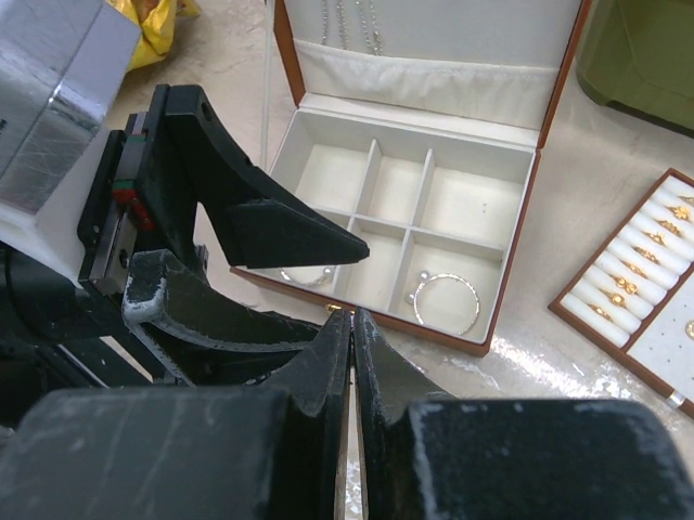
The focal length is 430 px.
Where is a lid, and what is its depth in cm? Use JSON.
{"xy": [485, 60], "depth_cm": 31.9}
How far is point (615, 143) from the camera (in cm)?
39.4
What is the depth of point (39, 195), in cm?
10.5
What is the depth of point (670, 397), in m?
0.309
